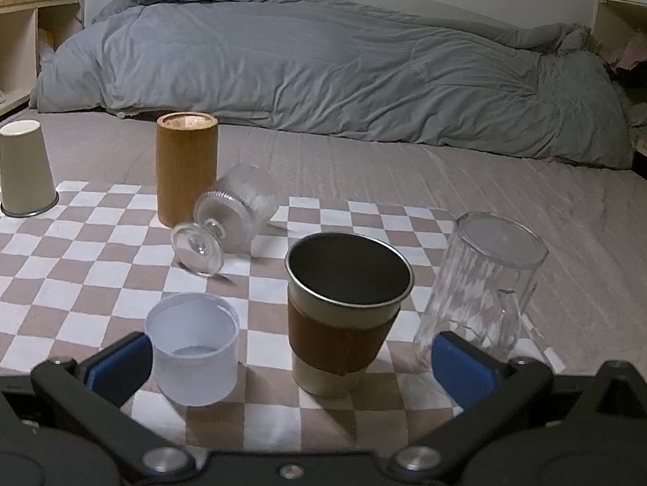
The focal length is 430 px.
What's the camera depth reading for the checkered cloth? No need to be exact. Around 35 cm
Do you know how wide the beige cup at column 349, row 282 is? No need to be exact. Around 7 cm
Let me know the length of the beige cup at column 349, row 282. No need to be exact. Around 11 cm
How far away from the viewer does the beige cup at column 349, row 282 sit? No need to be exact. Around 31 cm
